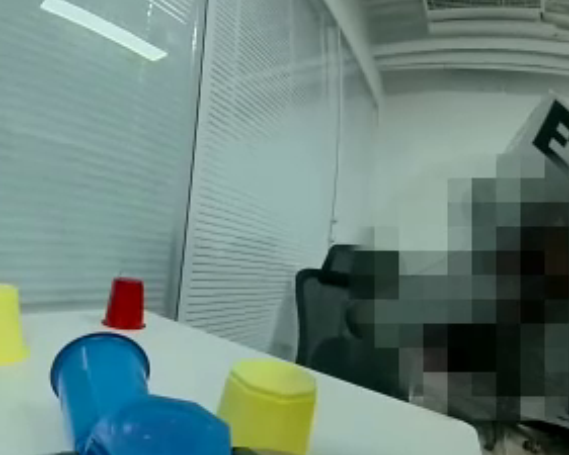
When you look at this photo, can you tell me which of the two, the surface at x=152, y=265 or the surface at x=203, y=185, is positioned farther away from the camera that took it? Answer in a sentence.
The farther one is the surface at x=203, y=185.

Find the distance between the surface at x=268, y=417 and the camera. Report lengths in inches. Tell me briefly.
About 5.0 inches from the camera.

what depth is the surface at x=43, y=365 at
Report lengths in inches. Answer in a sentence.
I'd say 8.5 inches.

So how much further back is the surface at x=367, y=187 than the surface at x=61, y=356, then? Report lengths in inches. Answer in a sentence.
I'd say 92.9 inches.

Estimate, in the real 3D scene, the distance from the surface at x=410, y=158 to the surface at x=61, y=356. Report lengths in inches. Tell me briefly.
Best guess: 118.8 inches.

